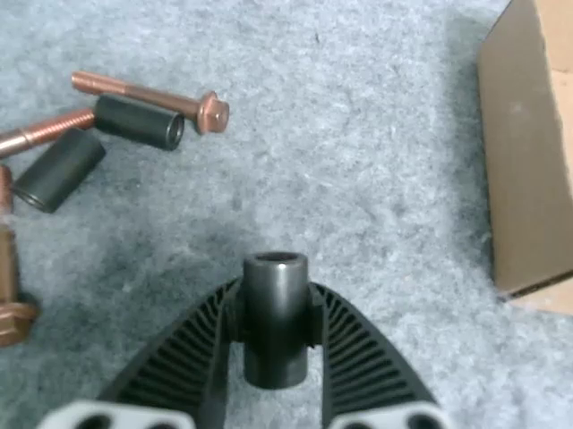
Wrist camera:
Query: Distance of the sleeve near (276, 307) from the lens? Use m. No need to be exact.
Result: 0.11 m
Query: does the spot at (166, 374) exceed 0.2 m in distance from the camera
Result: no
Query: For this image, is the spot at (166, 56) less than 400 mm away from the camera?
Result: yes
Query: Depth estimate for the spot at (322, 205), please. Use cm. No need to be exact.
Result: 18 cm
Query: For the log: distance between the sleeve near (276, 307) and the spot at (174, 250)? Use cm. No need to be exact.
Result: 7 cm
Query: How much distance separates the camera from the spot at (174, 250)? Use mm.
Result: 161 mm
